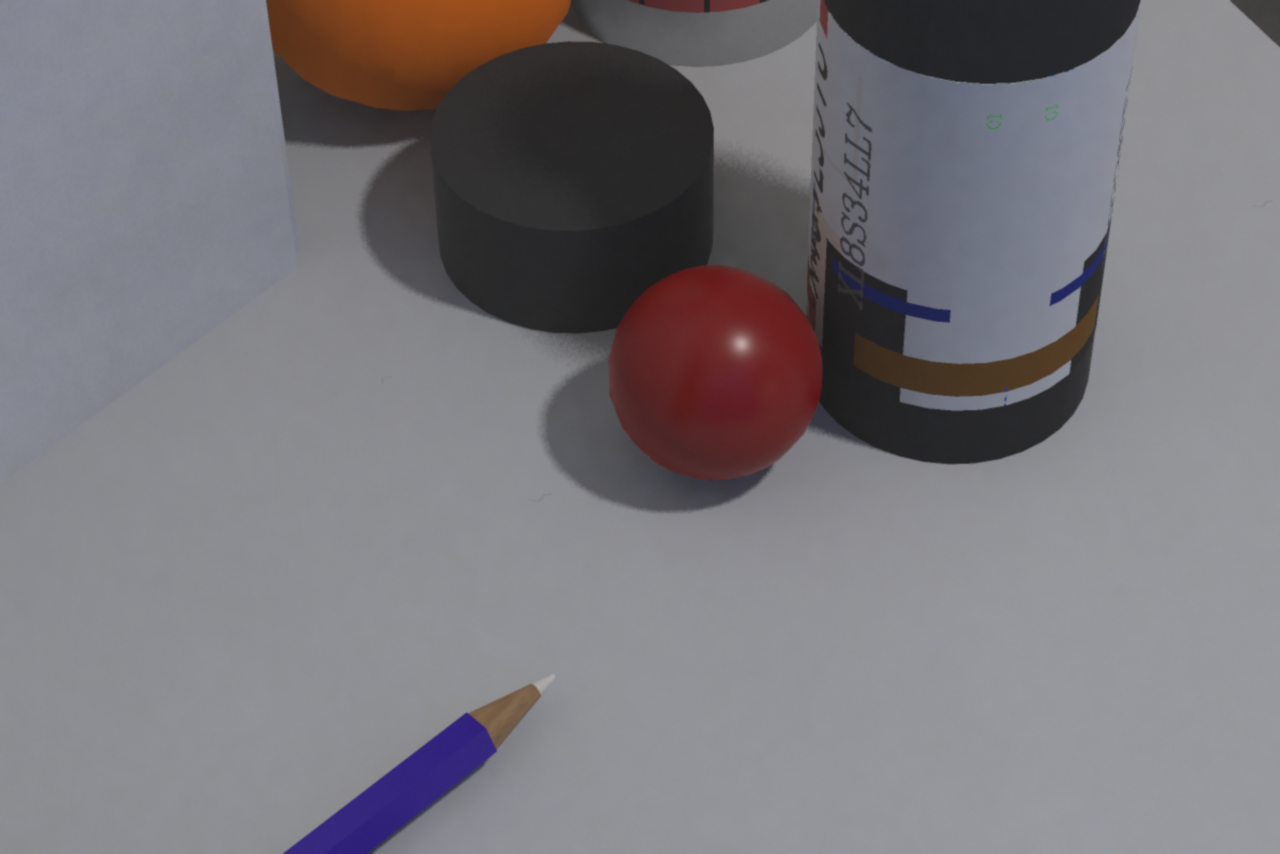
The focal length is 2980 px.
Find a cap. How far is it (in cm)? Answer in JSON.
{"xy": [571, 183], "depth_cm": 57.6}
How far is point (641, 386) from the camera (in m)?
0.539
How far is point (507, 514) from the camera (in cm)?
55.6
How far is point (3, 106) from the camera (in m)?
0.513
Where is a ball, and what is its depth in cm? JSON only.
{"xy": [715, 372], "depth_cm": 53.3}
